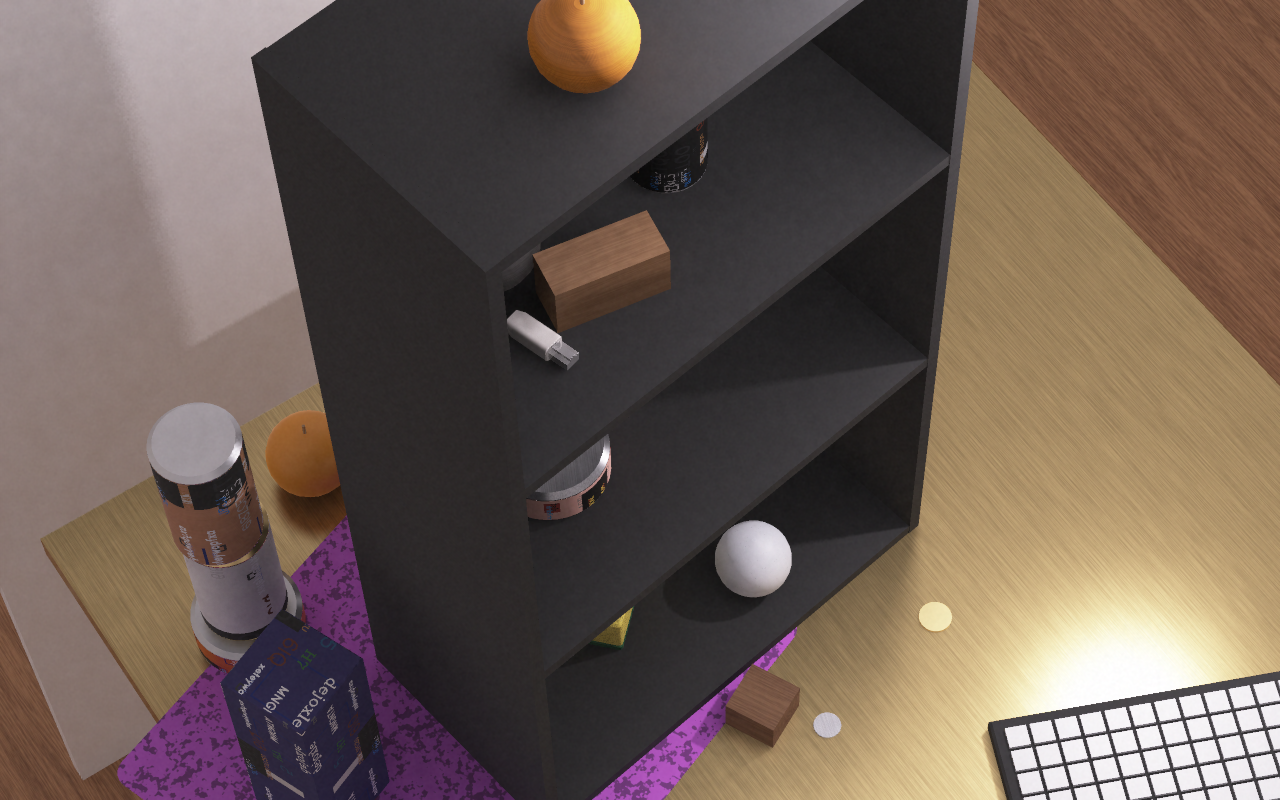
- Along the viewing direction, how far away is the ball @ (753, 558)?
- 2.24 m
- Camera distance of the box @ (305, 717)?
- 2.03 m
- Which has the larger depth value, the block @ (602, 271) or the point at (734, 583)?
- the point at (734, 583)
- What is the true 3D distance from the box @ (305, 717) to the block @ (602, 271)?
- 0.41 m
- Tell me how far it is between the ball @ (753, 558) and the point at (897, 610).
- 0.13 m
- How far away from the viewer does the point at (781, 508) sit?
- 2.33 m
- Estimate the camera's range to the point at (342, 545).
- 2.33 m
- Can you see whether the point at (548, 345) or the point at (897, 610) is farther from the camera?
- the point at (897, 610)
